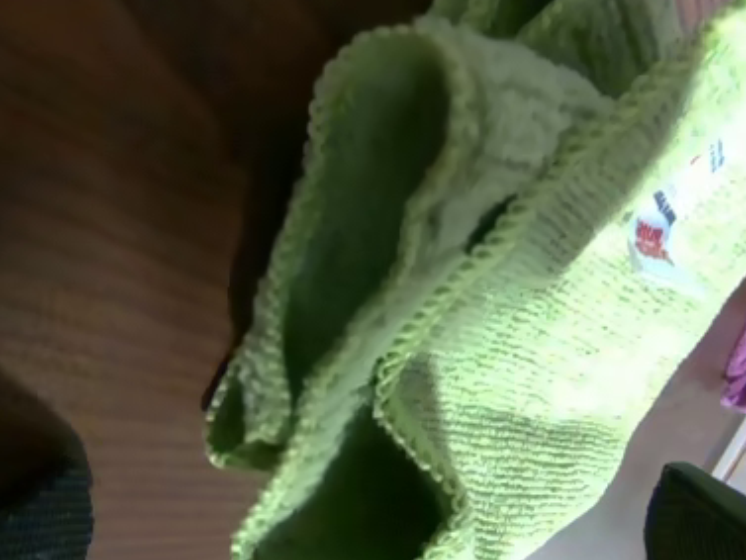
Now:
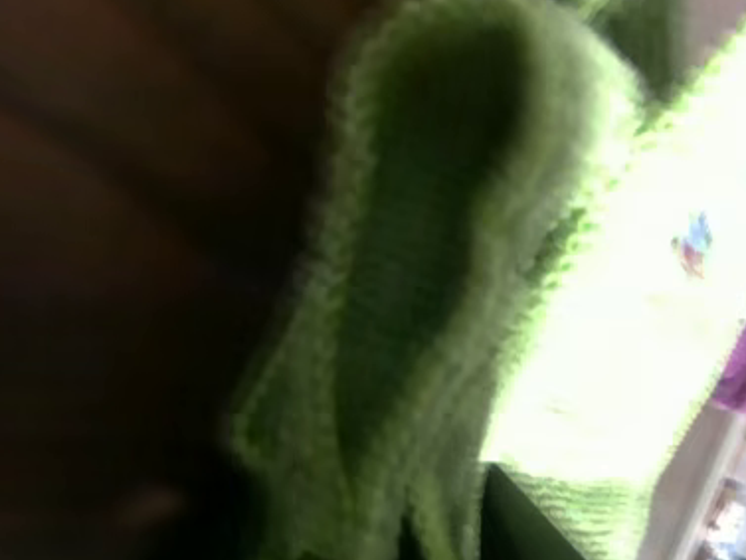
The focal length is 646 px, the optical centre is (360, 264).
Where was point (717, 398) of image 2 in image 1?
[719, 389]
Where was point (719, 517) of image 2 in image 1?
hidden
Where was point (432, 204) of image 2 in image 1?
moved
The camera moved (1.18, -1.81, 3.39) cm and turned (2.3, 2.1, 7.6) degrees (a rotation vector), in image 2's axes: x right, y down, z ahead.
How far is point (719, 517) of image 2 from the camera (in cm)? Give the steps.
In image 1: hidden, so can't triangulate
Estimated depth: about 110.2 cm
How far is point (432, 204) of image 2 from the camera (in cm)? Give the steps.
In image 1: it moved, so can't triangulate
Estimated depth: about 7.6 cm
